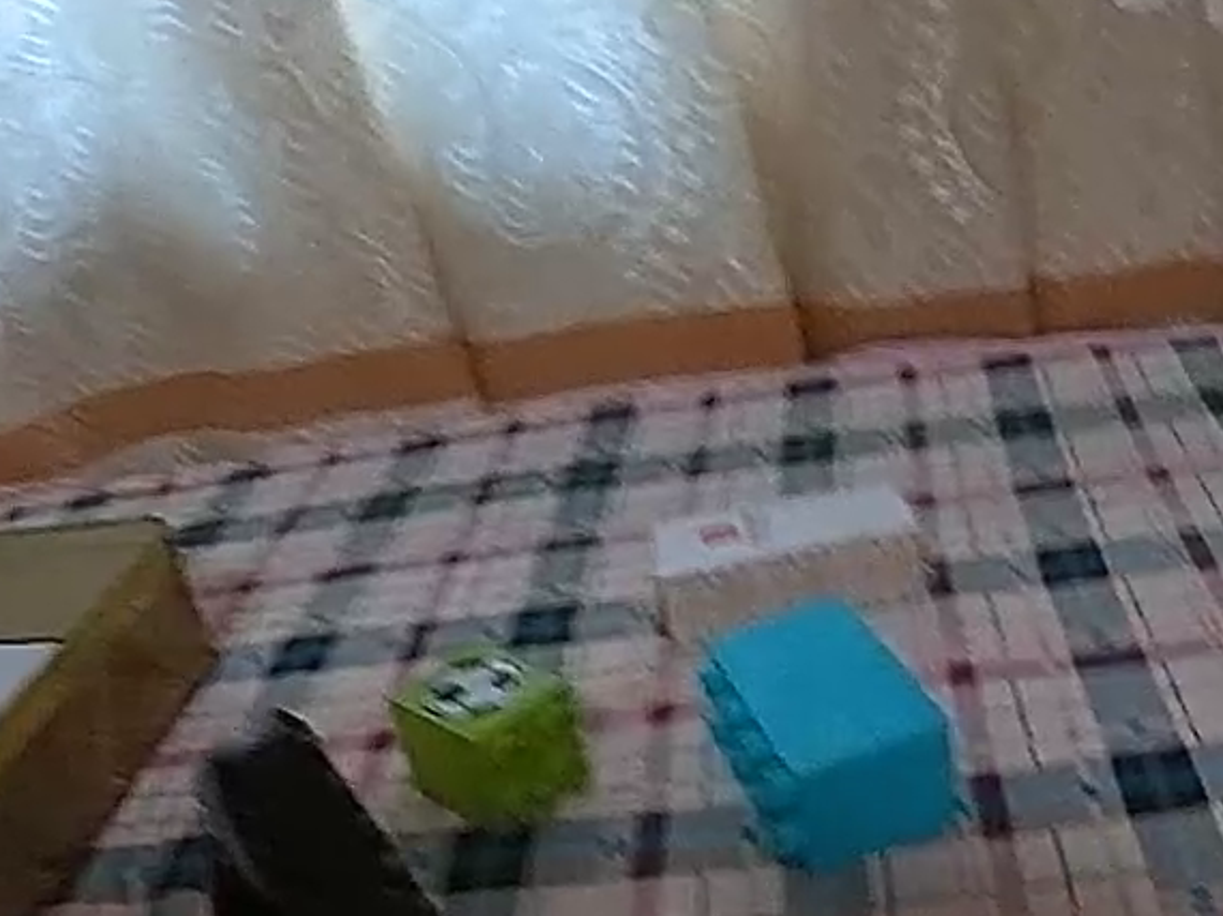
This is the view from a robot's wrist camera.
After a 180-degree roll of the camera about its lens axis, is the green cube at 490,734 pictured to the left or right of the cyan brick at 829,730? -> right
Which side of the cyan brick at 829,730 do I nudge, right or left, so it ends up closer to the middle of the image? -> right
